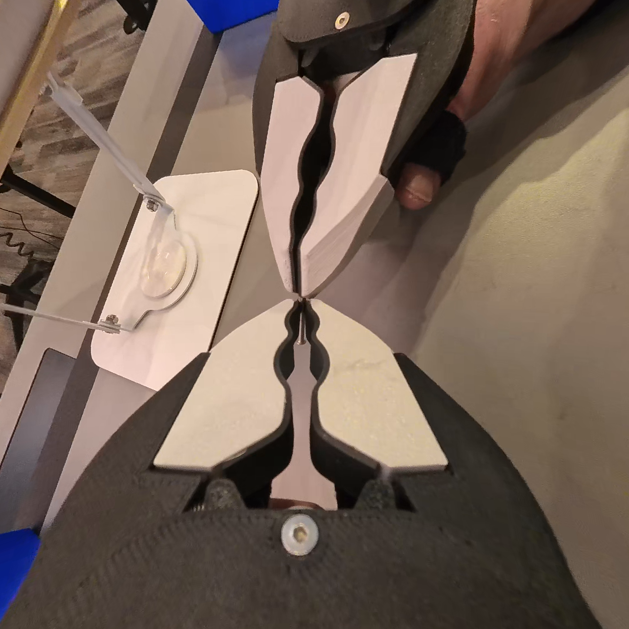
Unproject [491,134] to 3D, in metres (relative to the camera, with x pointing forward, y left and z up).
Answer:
(0.214, -0.120, 0.122)

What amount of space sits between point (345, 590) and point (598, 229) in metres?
0.22

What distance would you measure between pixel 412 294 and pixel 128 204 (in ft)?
1.20

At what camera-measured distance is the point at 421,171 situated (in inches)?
5.14

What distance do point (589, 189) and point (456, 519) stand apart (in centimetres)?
21.3

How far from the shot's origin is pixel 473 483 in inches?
2.37

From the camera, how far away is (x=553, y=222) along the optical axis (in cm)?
18.4

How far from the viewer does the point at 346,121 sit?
0.12m

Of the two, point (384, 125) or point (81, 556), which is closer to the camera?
point (81, 556)

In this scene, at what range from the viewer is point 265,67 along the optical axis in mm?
143

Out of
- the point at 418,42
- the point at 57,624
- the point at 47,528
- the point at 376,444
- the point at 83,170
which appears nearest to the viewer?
the point at 57,624

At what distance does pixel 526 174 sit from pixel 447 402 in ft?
0.62

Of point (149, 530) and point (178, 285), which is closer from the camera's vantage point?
point (149, 530)

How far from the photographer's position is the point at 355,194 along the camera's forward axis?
115 millimetres

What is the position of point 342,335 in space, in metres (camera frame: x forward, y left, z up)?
(0.103, -0.010, -0.007)

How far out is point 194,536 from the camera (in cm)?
4.6

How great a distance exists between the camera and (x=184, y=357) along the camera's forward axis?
264mm

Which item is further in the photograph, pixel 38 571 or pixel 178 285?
pixel 178 285

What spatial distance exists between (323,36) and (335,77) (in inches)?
0.71

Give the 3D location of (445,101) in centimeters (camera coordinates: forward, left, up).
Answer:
(10.8, -4.5, 7.3)

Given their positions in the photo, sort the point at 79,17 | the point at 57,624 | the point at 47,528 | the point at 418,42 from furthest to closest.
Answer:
the point at 79,17 → the point at 47,528 → the point at 418,42 → the point at 57,624

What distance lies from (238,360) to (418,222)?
17.7cm

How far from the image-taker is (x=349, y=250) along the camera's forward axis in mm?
124
